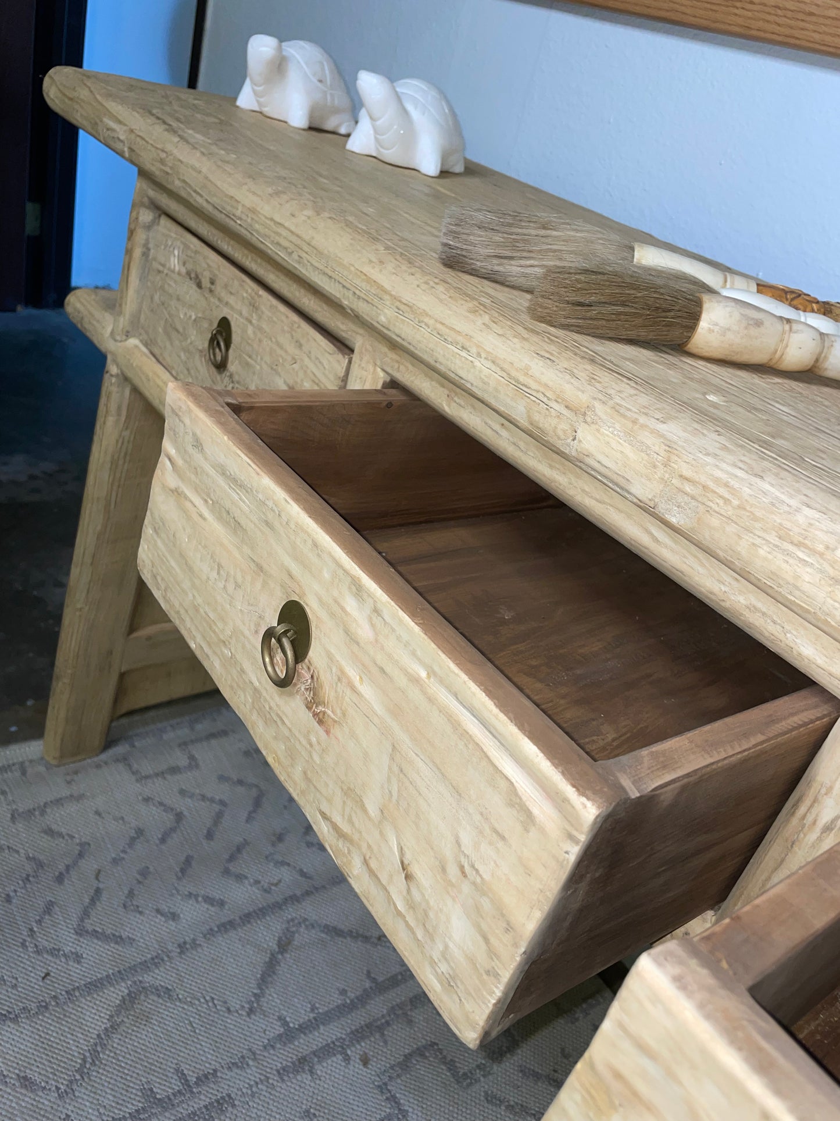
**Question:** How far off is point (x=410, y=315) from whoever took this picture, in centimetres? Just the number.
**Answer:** 85.9

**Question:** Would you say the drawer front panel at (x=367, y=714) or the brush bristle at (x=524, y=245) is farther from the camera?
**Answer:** brush bristle

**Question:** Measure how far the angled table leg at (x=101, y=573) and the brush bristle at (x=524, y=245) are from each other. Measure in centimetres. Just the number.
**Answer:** 81.9

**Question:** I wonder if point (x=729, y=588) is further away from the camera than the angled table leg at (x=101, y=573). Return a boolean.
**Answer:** False

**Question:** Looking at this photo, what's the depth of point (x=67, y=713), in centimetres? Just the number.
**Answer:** 161.9

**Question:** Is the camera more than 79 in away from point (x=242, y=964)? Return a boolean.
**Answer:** False

